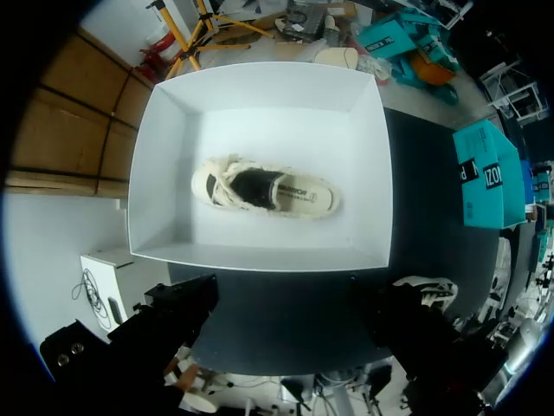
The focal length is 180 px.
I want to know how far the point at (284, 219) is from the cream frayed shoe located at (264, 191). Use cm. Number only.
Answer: 9.5
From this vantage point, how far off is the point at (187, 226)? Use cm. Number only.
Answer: 34.5
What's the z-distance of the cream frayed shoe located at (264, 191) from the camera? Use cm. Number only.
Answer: 26.5
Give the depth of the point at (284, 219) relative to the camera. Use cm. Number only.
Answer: 34.4
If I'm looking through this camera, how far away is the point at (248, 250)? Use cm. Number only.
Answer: 31.0
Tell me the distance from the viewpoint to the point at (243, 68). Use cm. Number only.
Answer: 21.4
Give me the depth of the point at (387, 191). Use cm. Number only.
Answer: 21.2
